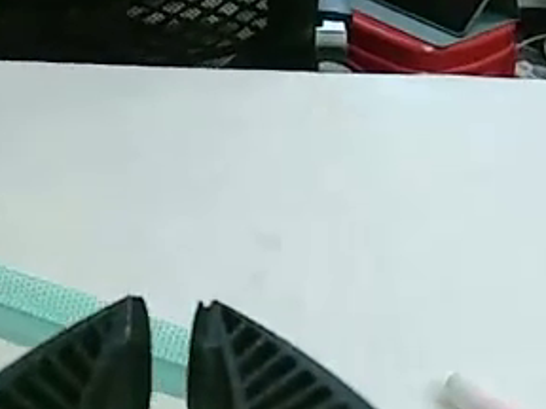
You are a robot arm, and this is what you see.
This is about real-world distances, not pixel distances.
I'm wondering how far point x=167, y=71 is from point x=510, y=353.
~22.4 centimeters

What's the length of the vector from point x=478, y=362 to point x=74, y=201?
~16.8 centimeters

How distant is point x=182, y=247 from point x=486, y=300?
~11.8 centimeters

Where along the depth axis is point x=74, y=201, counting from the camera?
~34.6 centimeters

